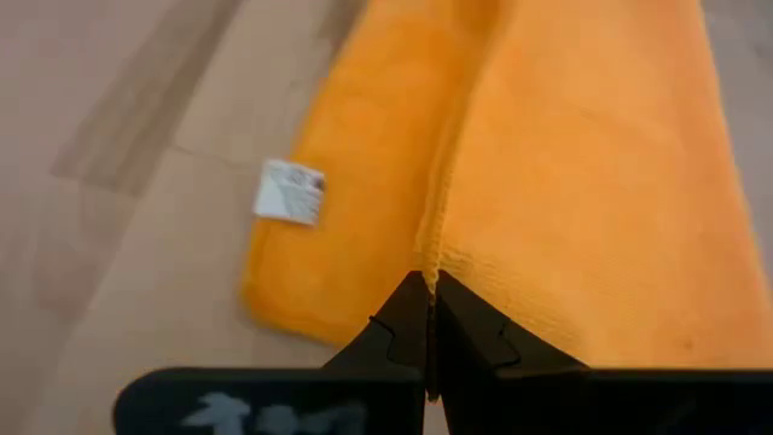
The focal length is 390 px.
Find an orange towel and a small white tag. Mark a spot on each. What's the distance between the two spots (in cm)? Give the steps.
Orange towel: pixel (513, 139), depth ≈ 17.2 cm
Small white tag: pixel (291, 189), depth ≈ 13.8 cm
Offset across the image ≈ 9.3 cm
Depth offset = 17.2 - 13.8 = 3.4 cm
Total distance = sqrt(offset across the image^2 + depth offset^2) = sqrt(9.3^2 + 3.4^2) = 9.9 cm
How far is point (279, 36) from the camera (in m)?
0.168
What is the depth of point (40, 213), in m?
0.114
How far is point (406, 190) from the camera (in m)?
0.151
